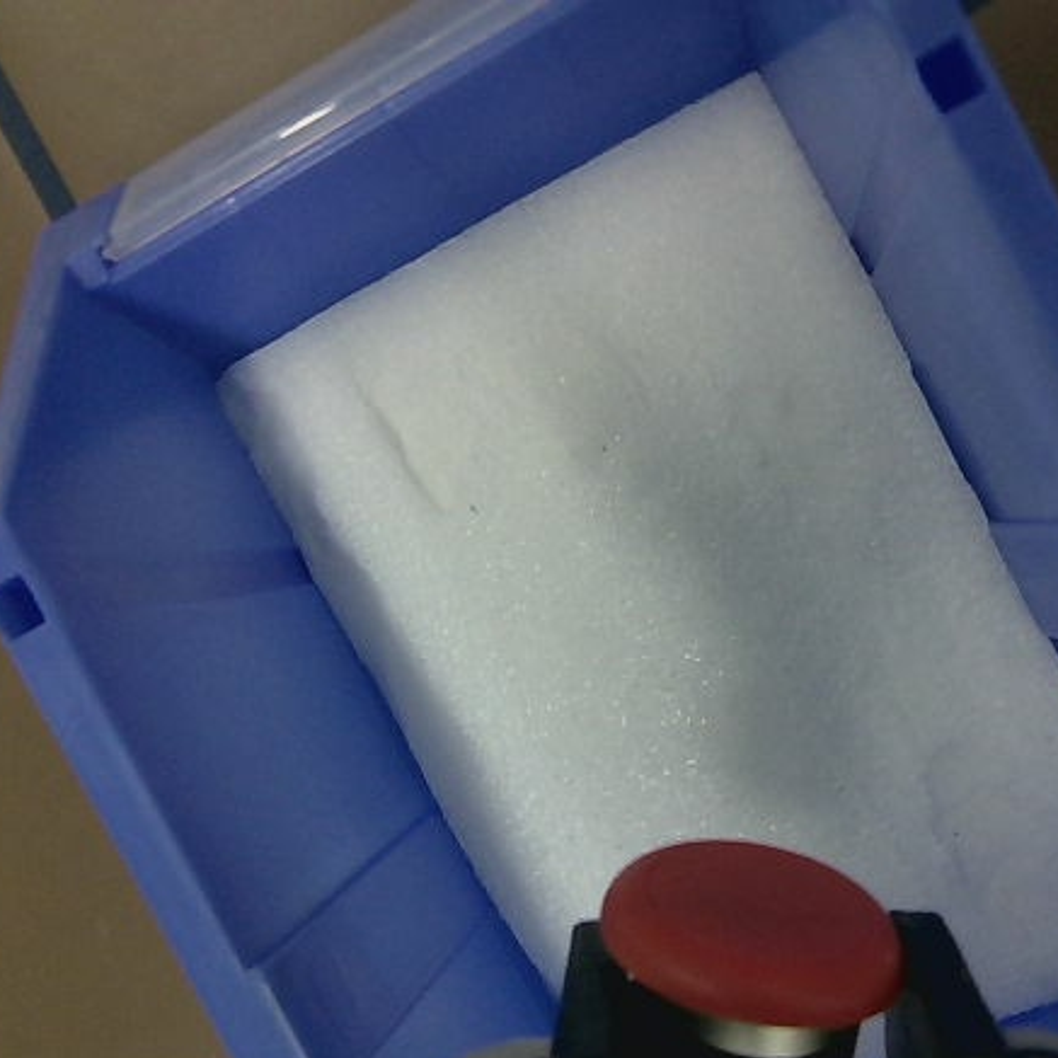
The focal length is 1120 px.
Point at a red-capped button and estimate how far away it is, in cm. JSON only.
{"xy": [754, 933], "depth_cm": 14.4}
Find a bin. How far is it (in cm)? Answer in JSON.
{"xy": [233, 739], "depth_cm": 24.3}
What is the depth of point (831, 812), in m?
0.302
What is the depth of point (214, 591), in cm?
26.5
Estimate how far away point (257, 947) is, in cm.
21.6
